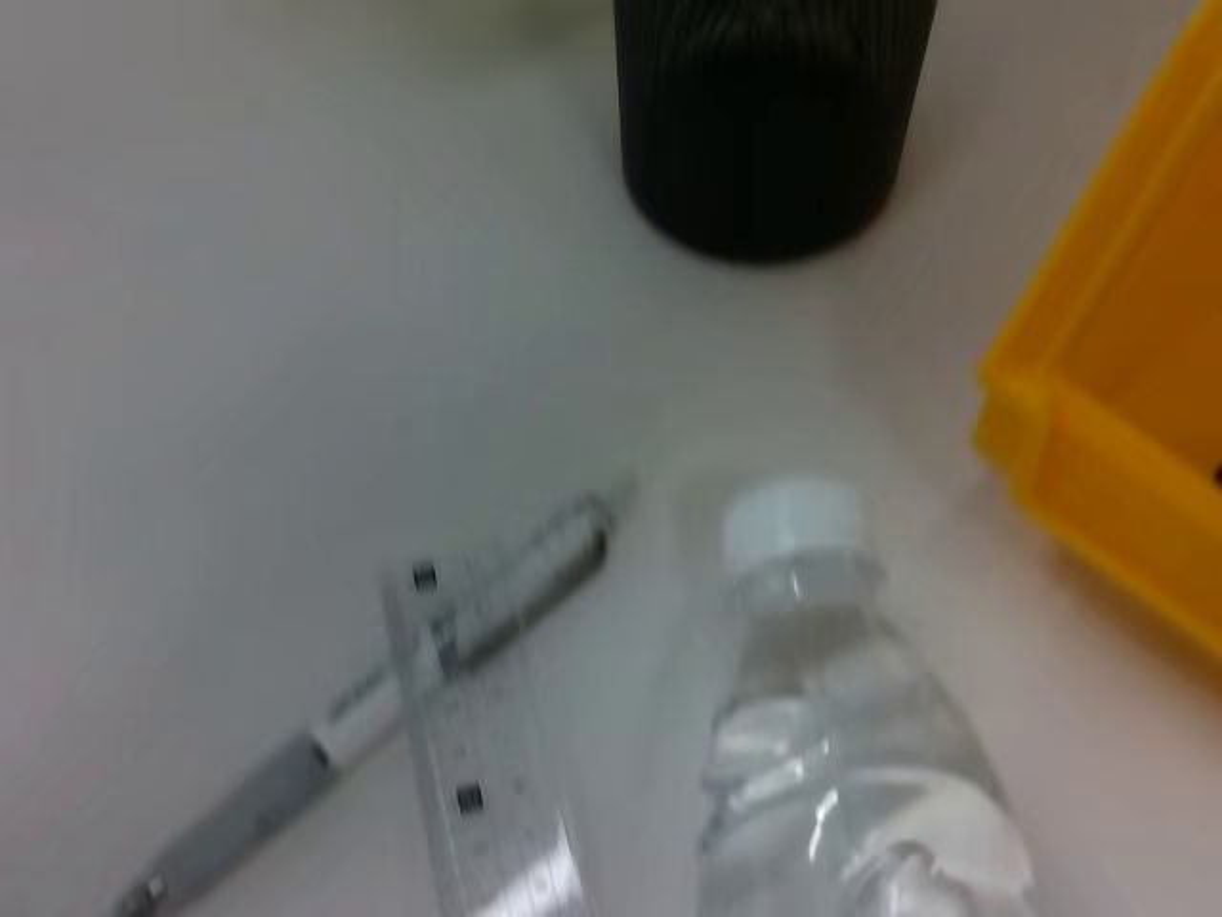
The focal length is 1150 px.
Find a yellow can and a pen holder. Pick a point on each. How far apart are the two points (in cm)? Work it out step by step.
Yellow can: at (1127, 383), depth ≈ 28.5 cm
Pen holder: at (774, 115), depth ≈ 27.8 cm
Offset in the image plane ≈ 10.8 cm
Depth offset = 28.5 − 27.8 = 0.7 cm
Straight-line distance = √(offset in the image plane² + depth offset²) = √(10.8² + 0.7²) = 10.8 cm
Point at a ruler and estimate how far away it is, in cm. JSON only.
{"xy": [480, 784], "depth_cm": 25.2}
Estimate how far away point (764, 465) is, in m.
0.290
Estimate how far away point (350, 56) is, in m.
0.368
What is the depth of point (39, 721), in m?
0.267
